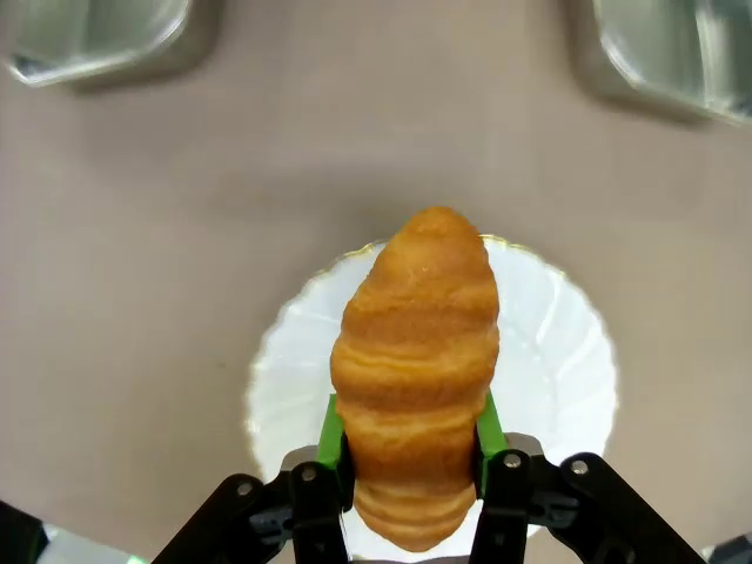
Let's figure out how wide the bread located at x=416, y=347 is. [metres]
0.05
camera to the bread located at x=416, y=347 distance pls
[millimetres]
113
